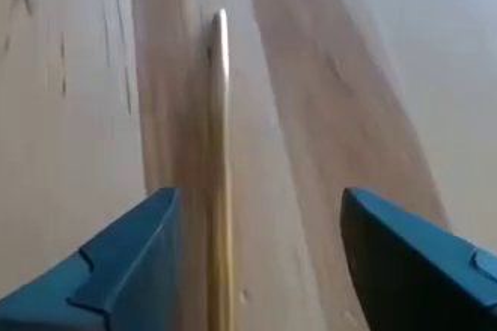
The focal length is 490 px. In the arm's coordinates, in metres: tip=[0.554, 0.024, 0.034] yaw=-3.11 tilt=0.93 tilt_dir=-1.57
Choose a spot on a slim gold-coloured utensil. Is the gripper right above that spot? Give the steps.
Slim gold-coloured utensil: pixel (220, 221)
Going straight down, the gripper lands at: (255, 252)
Offset right in the picture ≈ -0.010 m
Offset up in the picture ≈ 0.009 m
Picture right, in the arm's axes = (cos(yaw), sin(yaw)) = (cos(-3.11), sin(-3.11)) = (-1.000, -0.032)
Picture up, in the arm's axes = (-sin(yaw), cos(yaw)) = (0.032, -1.000)
Move = offset right × picture right + offset up × picture up = -0.010 × (-1.000, -0.032) + 0.009 × (0.032, -1.000) = (0.010, -0.009) m
Target = tip + move = (0.554, 0.024) + (0.010, -0.009) = (0.564, 0.015) m
Distance to move = √(0.010² + (-0.009)²) = 0.013 m
Lined up (within 0.02 m)? 0.013 < 0.02, so yes
